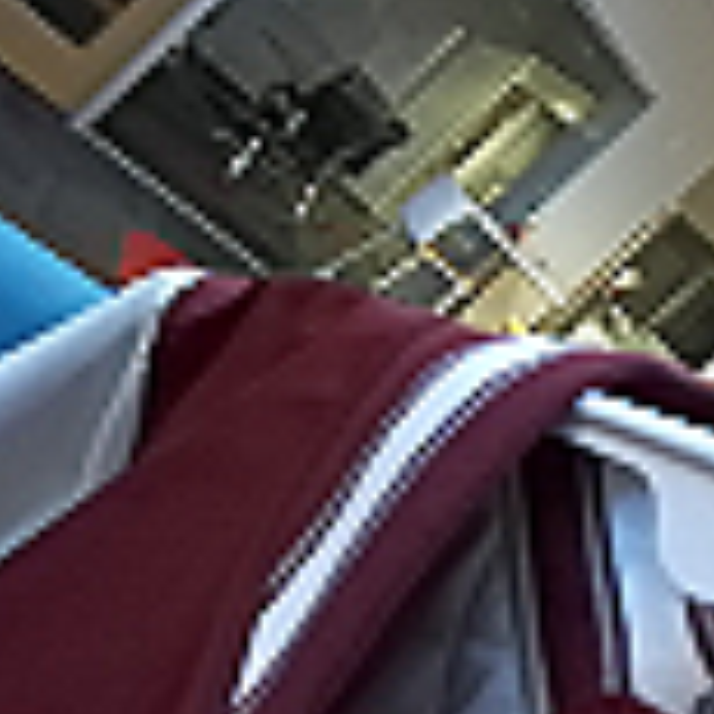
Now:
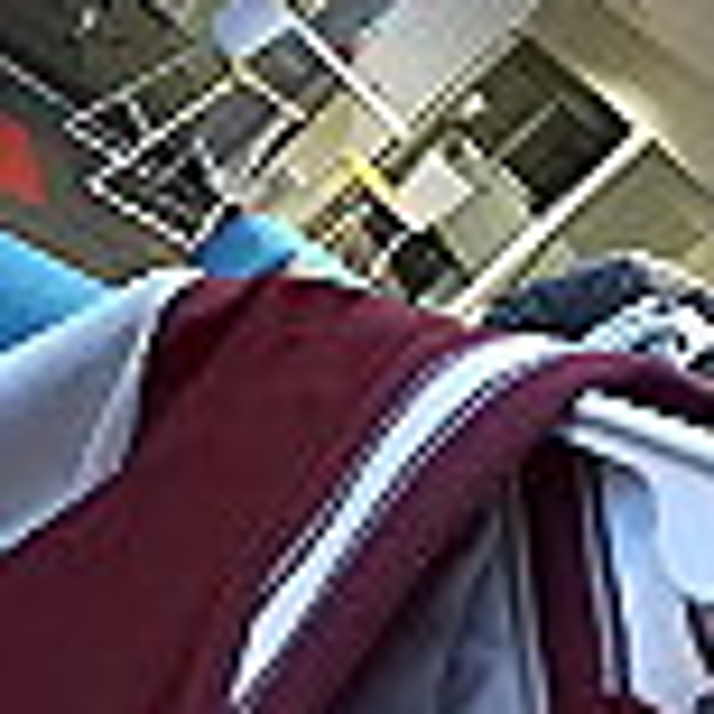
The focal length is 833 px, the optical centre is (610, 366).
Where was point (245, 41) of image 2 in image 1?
[427, 225]
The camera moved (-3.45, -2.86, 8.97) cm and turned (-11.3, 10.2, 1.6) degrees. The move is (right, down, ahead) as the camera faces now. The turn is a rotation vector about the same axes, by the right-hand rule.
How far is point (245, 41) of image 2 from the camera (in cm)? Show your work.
Match in image 1: (427, 225)
Lens distortion: small
With the camera's turn undone = (427, 225) rotated by (11.3, -10.2, -1.6) degrees = (240, 41)
Disparity in x = 240 - 245 = -5 px, too small to triangulate
Depth by eye ≈ 311.8 cm
